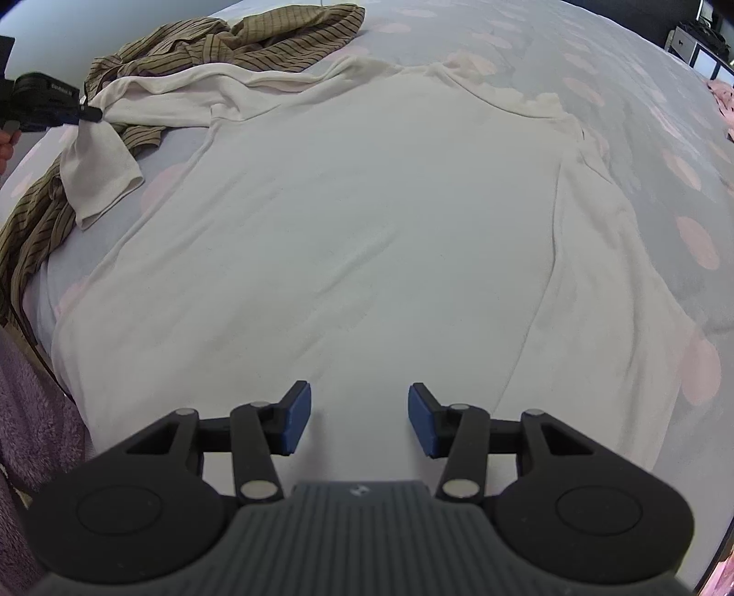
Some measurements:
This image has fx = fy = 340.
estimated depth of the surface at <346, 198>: 254 mm
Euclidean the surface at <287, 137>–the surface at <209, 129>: 109 mm
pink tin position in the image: not in the image
